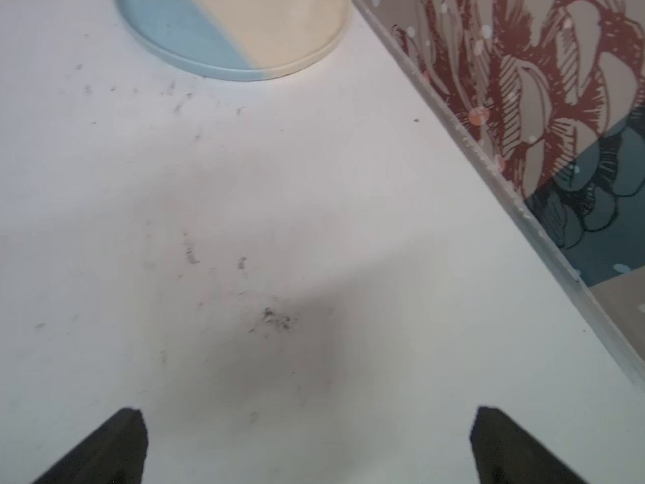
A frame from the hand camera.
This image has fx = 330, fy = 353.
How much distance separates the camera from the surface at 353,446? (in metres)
0.176 metres.
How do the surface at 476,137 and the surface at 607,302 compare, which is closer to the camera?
The surface at 607,302.
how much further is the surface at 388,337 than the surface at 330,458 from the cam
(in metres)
0.032 metres.
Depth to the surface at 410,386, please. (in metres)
0.194 metres.
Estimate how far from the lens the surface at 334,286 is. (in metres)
0.212 metres.
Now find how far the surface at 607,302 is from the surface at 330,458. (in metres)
0.263 metres.
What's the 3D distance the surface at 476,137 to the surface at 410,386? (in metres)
0.255 metres.
